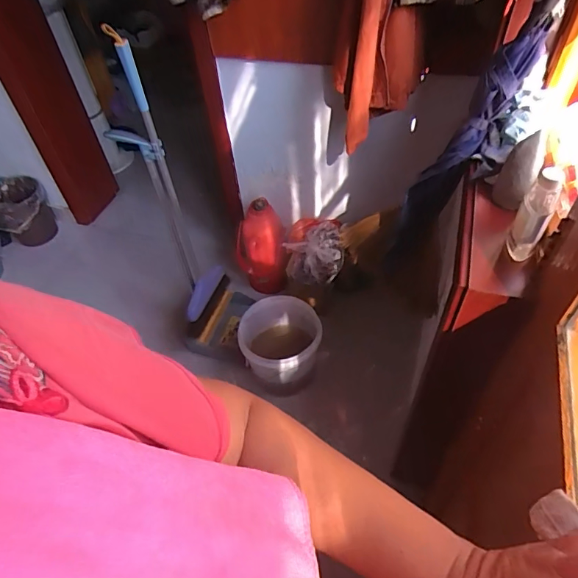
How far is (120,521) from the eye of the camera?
0.198 m

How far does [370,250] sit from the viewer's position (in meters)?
1.263

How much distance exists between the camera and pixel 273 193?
1646 millimetres

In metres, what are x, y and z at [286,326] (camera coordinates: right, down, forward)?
(-0.009, 0.127, 1.542)

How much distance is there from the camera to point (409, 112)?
121.9cm

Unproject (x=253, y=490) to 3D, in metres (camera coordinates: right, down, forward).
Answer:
(-0.022, 0.126, 0.283)

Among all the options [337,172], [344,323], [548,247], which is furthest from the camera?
[344,323]

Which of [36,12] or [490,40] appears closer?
[490,40]

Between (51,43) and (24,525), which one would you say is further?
(51,43)

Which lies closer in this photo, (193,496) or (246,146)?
(193,496)

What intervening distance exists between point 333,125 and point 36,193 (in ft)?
4.407

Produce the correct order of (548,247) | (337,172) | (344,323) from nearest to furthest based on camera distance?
1. (548,247)
2. (337,172)
3. (344,323)

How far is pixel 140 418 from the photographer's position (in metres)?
0.254

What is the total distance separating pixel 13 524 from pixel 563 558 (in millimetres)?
324

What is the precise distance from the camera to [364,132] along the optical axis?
108.4 cm

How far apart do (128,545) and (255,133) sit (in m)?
1.396

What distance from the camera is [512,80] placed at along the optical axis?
73.7 cm

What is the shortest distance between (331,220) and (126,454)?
4.758 ft

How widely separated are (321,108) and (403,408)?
989mm

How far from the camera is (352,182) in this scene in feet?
4.977

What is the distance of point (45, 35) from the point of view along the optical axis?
1751mm

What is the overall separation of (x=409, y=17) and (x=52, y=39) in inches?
59.53

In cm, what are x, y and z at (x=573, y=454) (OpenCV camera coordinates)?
(28.9, 16.8, 45.9)
